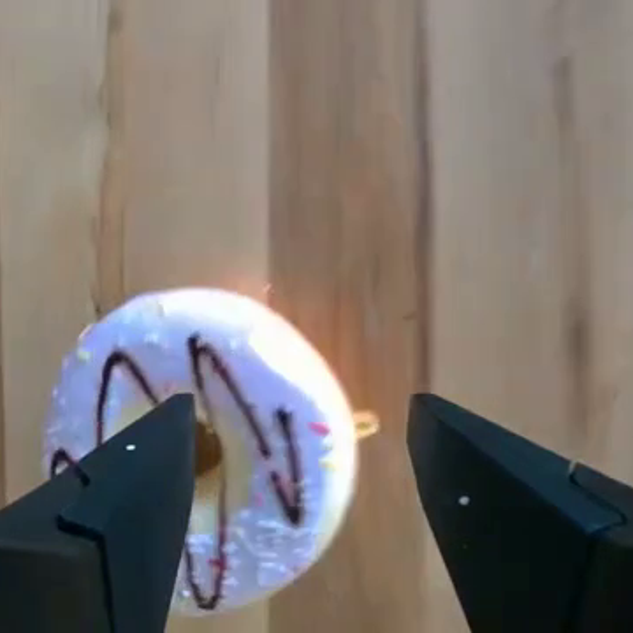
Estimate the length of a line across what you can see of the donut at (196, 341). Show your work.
True span ~ 7.8 cm
Edge pixels: (99, 322), (317, 558)
Span in the image = sqrt((317 - 99)**2 + (558 - 322)**2) = 321 px
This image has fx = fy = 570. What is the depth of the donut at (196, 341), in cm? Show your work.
Distance from the camera = focal length * true span / span in the image = 570 * 7.8 / 321 = 13.9 cm
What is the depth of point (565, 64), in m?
0.139
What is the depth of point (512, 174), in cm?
14.4
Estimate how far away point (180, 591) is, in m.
0.141
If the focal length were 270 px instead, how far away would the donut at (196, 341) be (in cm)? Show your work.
Distance from the camera = focal length * true span / span in the image = 270 * 7.8 / 321 = 6.6 cm
